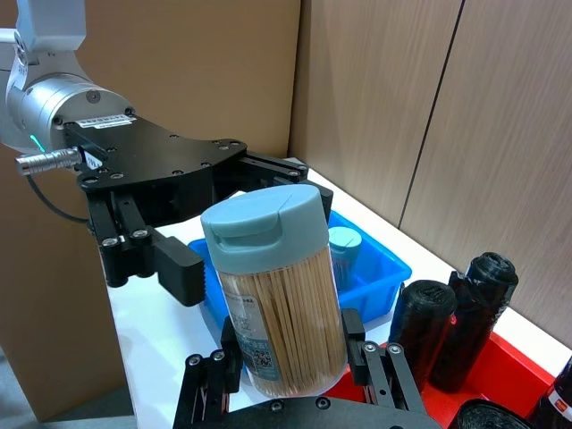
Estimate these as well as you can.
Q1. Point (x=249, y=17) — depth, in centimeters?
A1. That's 71.4 cm.

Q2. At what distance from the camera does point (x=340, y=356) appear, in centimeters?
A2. Its depth is about 14.2 cm.

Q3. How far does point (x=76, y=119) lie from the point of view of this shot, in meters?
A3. Somewhere near 0.208 m.

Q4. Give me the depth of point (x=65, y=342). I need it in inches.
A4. Depth: 32.6 in.

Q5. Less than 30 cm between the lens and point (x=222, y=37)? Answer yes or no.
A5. No

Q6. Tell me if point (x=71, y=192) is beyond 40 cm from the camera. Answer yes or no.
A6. Yes

